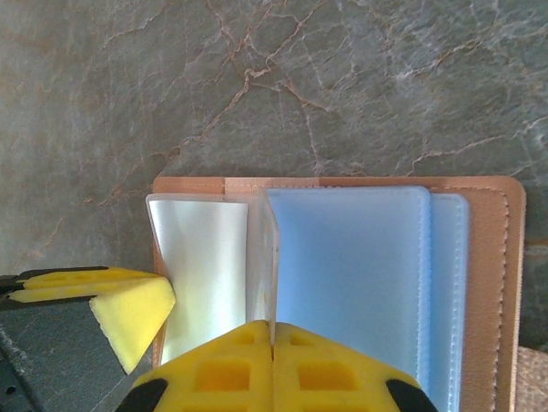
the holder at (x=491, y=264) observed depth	90 mm.
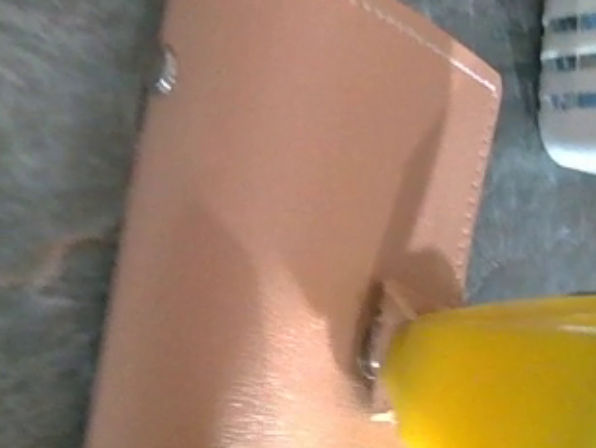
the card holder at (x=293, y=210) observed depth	102 mm.
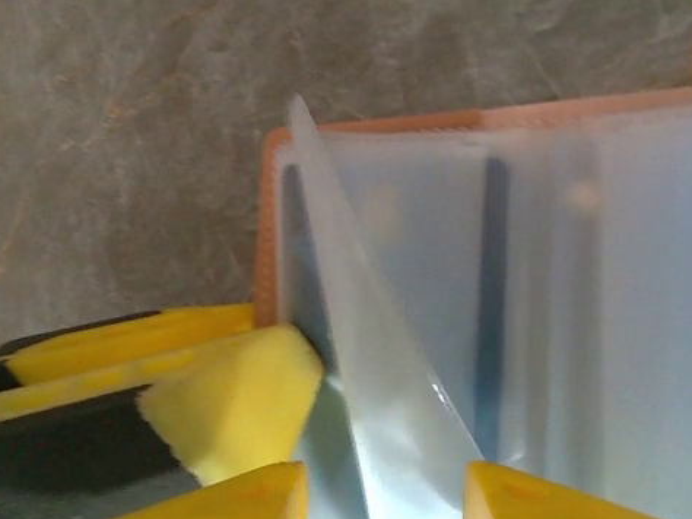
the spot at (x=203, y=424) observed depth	99 mm.
